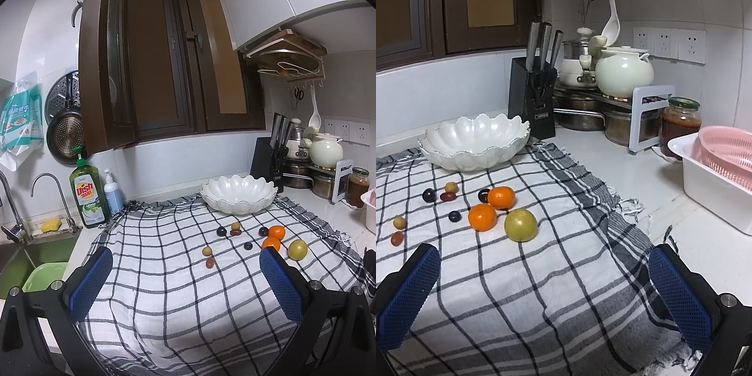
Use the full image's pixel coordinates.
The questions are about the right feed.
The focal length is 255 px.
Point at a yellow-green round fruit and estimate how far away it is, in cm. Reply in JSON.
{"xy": [521, 225], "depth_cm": 35.1}
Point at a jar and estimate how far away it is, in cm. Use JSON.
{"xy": [681, 125], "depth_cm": 53.6}
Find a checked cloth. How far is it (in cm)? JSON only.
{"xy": [524, 281], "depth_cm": 29.7}
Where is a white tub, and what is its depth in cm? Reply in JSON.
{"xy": [721, 199], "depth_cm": 35.4}
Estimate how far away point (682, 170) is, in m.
0.533
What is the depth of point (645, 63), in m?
0.558
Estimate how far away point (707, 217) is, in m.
0.382
